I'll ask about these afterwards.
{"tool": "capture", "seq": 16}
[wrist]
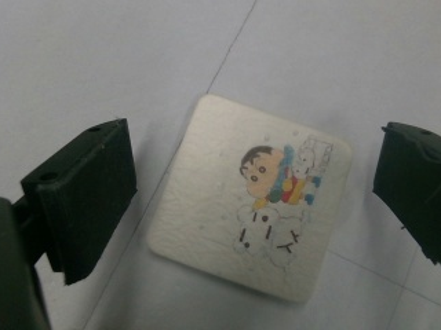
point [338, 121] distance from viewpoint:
11 centimeters
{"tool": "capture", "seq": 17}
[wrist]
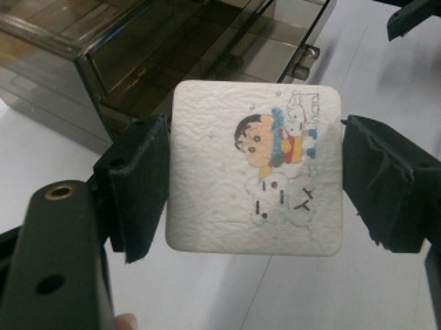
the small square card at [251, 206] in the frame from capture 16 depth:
10 centimeters
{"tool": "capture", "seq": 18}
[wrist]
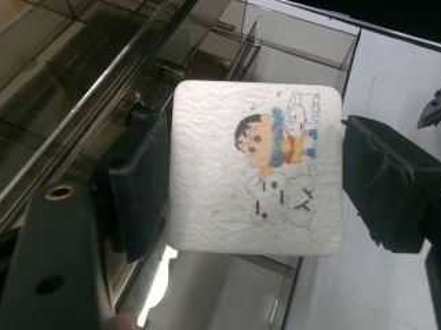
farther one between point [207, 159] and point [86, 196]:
Point [207, 159]
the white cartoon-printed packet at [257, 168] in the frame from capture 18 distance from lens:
9 centimeters
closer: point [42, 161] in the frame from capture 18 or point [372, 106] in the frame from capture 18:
Point [42, 161] in the frame from capture 18
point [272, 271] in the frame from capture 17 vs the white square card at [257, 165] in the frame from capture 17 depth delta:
10 centimeters
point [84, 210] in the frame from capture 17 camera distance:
7 centimeters
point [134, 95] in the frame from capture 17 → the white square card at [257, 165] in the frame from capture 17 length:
13 centimeters
